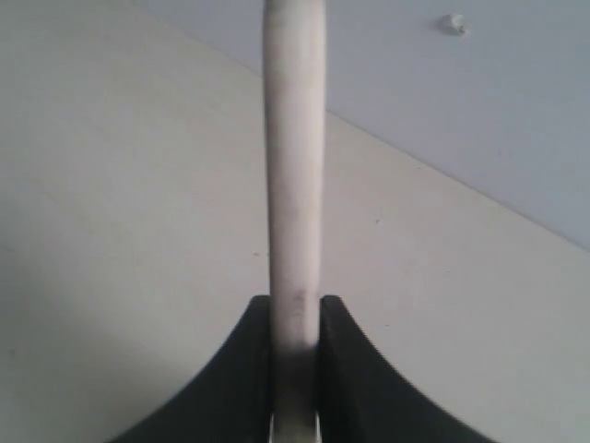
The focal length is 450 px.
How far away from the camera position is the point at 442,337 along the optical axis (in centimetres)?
28.6

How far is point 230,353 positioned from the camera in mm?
87

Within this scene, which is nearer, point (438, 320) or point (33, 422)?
point (33, 422)

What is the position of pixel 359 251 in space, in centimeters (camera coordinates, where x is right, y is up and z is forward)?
(4.8, -3.4, 32.8)

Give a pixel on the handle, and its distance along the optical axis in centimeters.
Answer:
(295,138), 7.6 centimeters

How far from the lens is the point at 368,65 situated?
0.455 metres

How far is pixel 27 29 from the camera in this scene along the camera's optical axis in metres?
0.465

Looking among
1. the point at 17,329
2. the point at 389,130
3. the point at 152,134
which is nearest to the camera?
the point at 17,329

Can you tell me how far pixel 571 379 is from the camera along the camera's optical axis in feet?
0.929

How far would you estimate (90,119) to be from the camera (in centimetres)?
37.4

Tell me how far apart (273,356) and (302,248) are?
26mm

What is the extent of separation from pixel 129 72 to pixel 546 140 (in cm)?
38.6

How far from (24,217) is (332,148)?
0.259 meters

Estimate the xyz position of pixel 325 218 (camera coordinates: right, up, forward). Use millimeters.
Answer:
(25, -11, 349)

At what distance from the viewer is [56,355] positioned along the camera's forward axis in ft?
0.730

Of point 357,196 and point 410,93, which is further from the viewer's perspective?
point 410,93

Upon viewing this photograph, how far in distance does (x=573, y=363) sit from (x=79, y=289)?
0.306 meters

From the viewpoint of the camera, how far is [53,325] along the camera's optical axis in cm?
23.4
